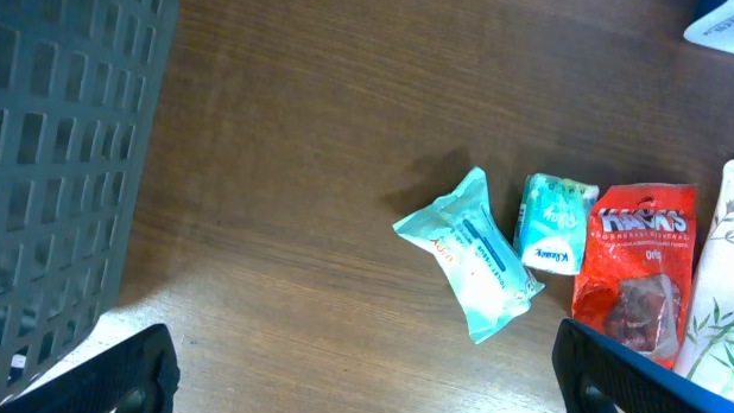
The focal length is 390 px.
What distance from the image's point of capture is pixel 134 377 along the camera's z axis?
81 millimetres

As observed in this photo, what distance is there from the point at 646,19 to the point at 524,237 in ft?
0.690

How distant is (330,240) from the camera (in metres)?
0.348

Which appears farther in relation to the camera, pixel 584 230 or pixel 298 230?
pixel 298 230

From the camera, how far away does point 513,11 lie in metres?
0.323

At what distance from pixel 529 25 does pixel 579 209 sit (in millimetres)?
160

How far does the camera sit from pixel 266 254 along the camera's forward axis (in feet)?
1.156

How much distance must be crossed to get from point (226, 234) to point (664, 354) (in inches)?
15.21

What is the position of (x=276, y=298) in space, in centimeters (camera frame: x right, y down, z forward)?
(-8.4, 8.5, 35.6)

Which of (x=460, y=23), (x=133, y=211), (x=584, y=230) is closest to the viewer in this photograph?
(x=584, y=230)

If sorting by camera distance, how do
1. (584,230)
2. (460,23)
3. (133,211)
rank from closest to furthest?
1. (584,230)
2. (460,23)
3. (133,211)

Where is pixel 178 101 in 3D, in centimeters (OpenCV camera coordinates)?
(-16.7, -9.3, 34.2)

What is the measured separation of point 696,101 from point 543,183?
15.5 cm

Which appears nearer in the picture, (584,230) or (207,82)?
(584,230)

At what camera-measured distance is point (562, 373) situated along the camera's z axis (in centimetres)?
9.1

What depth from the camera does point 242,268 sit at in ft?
1.163

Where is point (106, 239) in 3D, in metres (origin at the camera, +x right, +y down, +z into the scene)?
(-0.211, 0.026, 0.310)

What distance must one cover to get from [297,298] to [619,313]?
275 millimetres

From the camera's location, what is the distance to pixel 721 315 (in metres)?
0.312

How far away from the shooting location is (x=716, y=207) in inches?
12.68

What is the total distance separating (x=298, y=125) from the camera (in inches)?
13.37

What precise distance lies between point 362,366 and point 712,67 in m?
0.399
